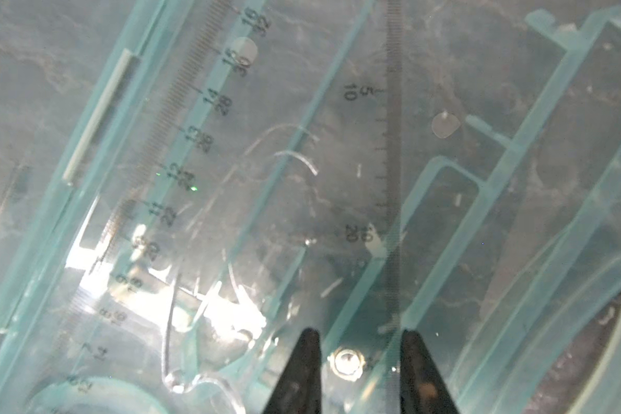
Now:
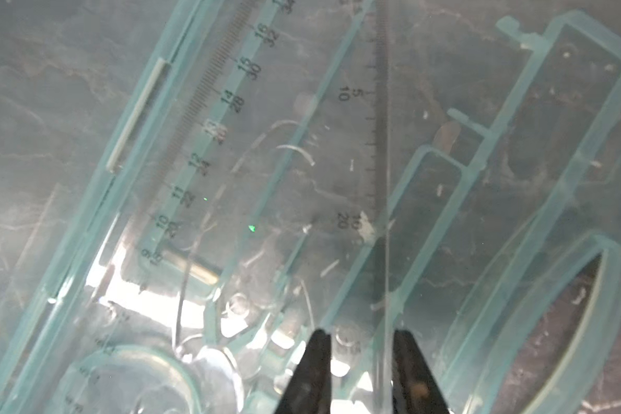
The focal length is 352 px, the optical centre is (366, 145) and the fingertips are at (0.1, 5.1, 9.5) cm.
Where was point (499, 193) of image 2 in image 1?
[525, 204]
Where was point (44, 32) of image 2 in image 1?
out of view
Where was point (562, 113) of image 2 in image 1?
[600, 113]
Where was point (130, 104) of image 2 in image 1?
[94, 97]
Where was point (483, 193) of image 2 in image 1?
[508, 204]
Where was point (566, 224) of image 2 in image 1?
[599, 240]
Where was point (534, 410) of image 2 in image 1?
out of view
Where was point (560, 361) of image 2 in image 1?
[585, 385]
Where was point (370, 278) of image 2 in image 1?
[378, 297]
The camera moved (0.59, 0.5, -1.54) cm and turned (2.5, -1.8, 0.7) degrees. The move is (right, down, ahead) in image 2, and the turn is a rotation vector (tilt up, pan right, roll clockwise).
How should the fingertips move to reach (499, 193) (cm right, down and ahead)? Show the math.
Match in image 1: (525, 204)
Lens distortion: small
With the camera's turn undone = (525, 204) rotated by (-2.5, 1.8, -0.7) degrees = (541, 219)
Shift in x = 541 - 499 = 42 px
Pixels from centre = 541 - 366 = 175 px
Depth = (focal length · move right - pixels from centre · move ahead) / shift = (352 · 0.59 - 175 · (-1.54)) / 42 = (207.68 - (-269.5)) / 42 = 477.18 / 42 = 11.4 cm
Right of the camera = (x - centre x) · depth / focal length = (499 - 366) · 11.4 / 352 = 4.3 cm
Down from the camera = (y - centre y) · depth / focal length = (193 - 145) · 11.4 / 352 = 1.6 cm
From the fingertips = (right, down, depth) - fingertips = (4.3, 1.6, 11.4) - (0.1, 5.1, 9.5) = (4.2, -3.5, 1.9) cm
Between the fingers? no
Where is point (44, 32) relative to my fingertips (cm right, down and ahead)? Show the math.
Match in image 1: out of view, so can't triangulate
Depth ≈ 10.9 cm
Right of the camera ≈ -10.0 cm
Down from the camera ≈ -3.3 cm
From the fingertips = (right, down, depth) - fingertips = (-10.0, -3.3, 10.9) - (0.1, 5.1, 9.5) = (-10.1, -8.4, 1.4) cm
Between the fingers? no
